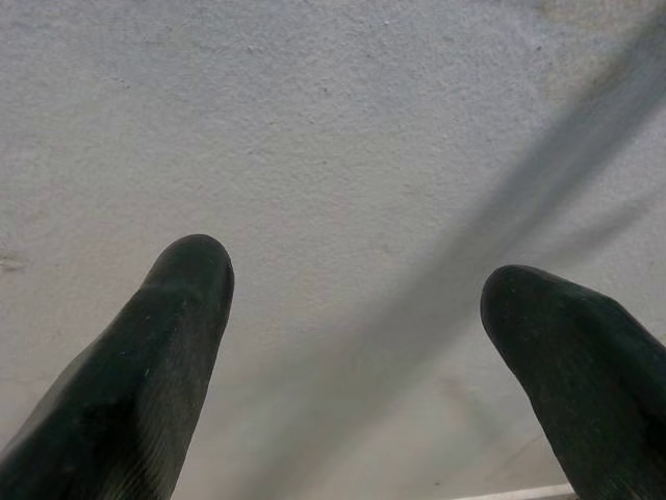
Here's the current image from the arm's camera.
depth of pixel (48, 231) The depth of pixel (48, 231) is 18.6 cm.
depth of pixel (285, 342) The depth of pixel (285, 342) is 27.4 cm.
depth of pixel (400, 63) The depth of pixel (400, 63) is 15.9 cm.
depth of pixel (58, 198) The depth of pixel (58, 198) is 17.5 cm.
depth of pixel (78, 114) The depth of pixel (78, 114) is 15.3 cm.
